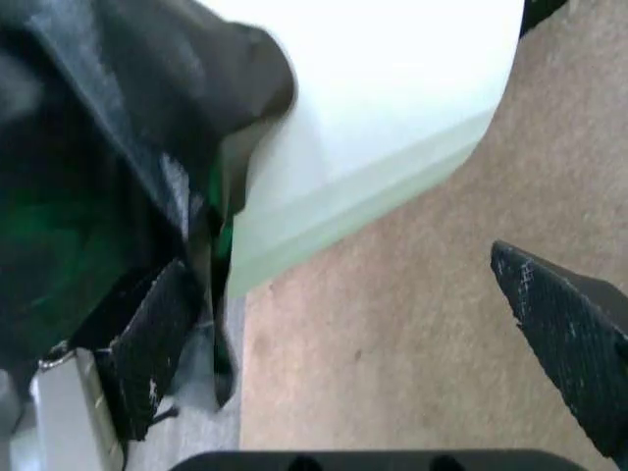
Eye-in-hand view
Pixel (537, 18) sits 48.5 cm from the camera.
